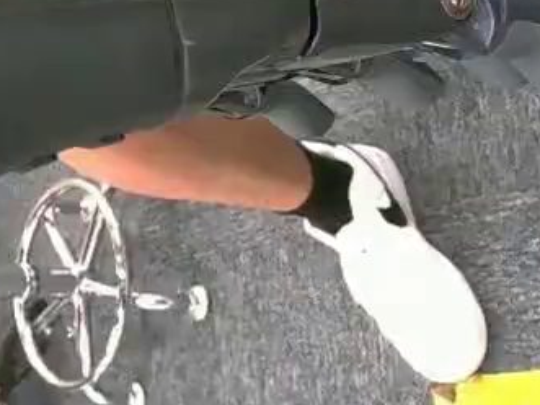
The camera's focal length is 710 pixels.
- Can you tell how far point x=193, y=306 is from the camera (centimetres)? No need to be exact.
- About 101 centimeters.
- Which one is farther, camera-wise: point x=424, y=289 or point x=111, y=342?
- Point x=111, y=342.
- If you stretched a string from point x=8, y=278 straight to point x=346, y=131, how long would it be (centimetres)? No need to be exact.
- About 57 centimeters.
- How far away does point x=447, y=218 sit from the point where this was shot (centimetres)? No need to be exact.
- About 70 centimeters.
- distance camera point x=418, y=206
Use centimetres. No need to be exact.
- About 73 centimeters.
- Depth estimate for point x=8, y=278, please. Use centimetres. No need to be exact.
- About 108 centimeters.
